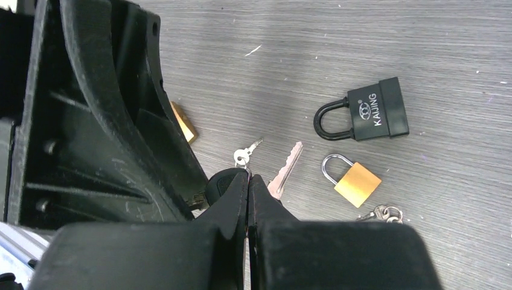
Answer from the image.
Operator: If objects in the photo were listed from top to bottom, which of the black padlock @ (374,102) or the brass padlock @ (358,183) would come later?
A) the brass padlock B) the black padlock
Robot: A)
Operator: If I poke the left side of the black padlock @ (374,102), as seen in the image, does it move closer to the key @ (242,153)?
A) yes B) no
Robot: B)
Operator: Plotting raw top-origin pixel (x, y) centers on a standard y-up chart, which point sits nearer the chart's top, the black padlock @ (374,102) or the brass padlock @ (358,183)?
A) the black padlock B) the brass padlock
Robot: B)
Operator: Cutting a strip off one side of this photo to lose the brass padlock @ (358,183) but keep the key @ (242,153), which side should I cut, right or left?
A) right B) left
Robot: A)
